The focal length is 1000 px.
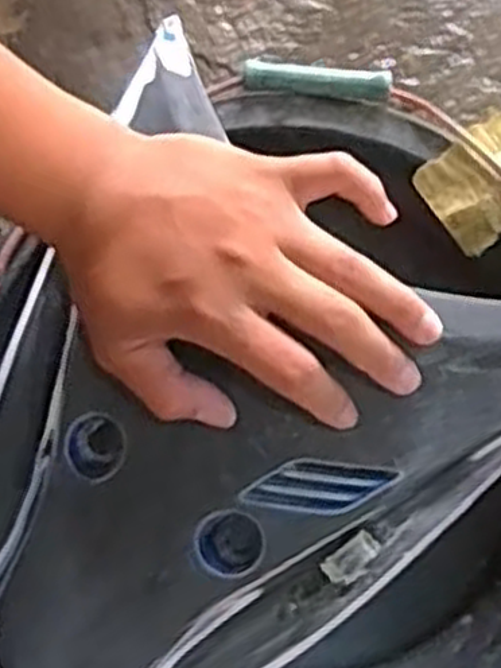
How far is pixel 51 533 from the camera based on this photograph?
1.533 feet

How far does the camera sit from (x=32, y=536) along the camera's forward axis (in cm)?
47.0

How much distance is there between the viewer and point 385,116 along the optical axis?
490 mm

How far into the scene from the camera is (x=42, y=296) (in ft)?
1.588

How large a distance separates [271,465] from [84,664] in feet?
0.395

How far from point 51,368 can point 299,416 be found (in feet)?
0.410

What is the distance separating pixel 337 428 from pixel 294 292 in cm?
6.9

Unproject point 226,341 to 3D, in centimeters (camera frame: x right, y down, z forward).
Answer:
(-0.9, 0.2, 40.7)

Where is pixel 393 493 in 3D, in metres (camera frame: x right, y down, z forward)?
(0.064, 0.070, 0.451)

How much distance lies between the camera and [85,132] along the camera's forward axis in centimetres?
41.7

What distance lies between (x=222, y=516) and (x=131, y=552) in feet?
0.138

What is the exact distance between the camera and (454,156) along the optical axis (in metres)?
0.486

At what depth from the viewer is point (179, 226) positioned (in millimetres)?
409

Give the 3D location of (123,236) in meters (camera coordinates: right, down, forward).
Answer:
(-0.052, -0.041, 0.417)

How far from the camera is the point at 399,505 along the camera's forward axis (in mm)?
456

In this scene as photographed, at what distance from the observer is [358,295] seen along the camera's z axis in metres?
0.412
